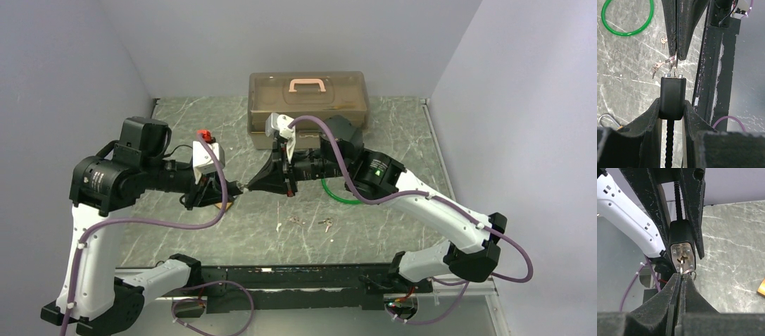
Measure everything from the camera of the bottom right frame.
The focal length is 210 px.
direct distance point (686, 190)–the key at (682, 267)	5.7 centimetres
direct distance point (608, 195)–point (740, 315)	38.5 centimetres
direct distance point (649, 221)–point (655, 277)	19.8 centimetres
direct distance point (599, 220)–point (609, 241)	12.8 centimetres
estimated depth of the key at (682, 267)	15.9 centimetres
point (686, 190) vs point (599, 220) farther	Point (599, 220)
